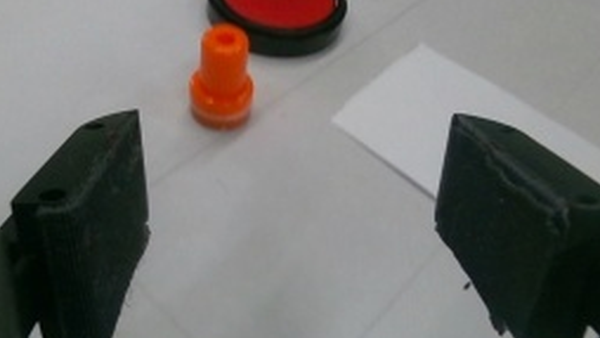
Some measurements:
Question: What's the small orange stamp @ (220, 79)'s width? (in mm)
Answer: 23 millimetres.

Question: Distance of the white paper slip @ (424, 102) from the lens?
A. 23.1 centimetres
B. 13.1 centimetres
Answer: A

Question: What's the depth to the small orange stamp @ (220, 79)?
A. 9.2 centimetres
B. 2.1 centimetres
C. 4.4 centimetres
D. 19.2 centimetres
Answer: D

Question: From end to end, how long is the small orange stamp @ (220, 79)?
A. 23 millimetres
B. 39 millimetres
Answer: B

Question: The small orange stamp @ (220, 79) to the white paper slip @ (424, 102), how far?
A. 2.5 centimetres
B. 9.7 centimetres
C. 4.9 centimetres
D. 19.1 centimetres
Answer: B

